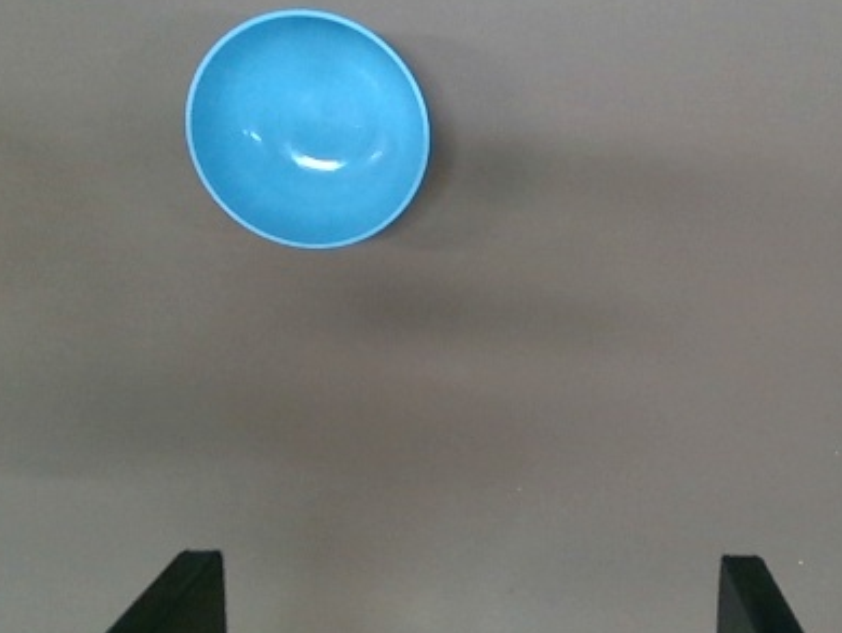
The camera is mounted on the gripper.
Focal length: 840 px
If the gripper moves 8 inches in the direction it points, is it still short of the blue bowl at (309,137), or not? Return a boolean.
True
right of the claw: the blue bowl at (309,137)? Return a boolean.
False
